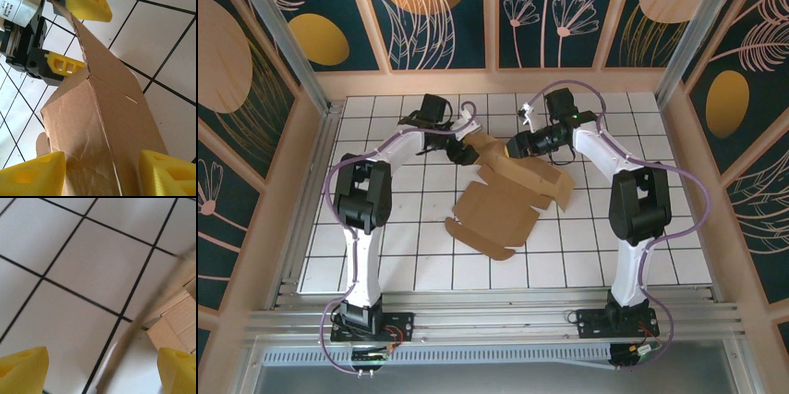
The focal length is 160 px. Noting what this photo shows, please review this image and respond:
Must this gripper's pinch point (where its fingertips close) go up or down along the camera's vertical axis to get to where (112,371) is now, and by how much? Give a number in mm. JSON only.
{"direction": "down", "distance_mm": 39}

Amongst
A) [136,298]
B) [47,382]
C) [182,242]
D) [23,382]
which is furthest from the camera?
[182,242]

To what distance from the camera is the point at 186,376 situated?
65 millimetres

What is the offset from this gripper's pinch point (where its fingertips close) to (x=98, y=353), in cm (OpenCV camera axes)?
(-0.2, 2.3, 7.0)

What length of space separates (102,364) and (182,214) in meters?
0.219

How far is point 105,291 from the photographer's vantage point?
0.183 m

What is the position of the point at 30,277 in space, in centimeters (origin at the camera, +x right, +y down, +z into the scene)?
(-7.9, -2.2, 18.8)

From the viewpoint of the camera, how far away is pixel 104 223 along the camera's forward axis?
8.34 inches

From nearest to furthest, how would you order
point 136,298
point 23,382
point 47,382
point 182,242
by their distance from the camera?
1. point 23,382
2. point 47,382
3. point 136,298
4. point 182,242

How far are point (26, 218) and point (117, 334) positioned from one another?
0.618 feet

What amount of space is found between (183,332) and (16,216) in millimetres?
251

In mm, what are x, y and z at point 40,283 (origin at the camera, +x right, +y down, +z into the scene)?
(-66, -15, 186)

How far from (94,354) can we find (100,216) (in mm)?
173

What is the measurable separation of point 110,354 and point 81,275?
94 millimetres

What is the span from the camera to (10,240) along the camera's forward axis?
0.203m

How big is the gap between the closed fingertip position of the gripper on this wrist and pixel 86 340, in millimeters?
76

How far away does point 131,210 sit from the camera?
21.9 centimetres

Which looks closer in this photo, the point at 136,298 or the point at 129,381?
the point at 129,381

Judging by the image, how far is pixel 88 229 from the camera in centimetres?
20.9

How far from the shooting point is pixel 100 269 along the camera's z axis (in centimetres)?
19.2

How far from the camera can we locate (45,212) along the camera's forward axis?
217 mm

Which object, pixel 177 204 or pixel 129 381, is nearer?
pixel 129 381

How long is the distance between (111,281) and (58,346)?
91 mm

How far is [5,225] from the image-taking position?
0.691 ft

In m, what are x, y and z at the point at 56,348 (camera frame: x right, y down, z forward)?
(-0.043, 0.054, 0.164)

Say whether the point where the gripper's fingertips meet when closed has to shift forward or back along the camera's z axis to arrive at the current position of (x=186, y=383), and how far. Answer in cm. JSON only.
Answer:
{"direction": "back", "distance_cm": 2.8}

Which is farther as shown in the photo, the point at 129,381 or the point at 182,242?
the point at 182,242
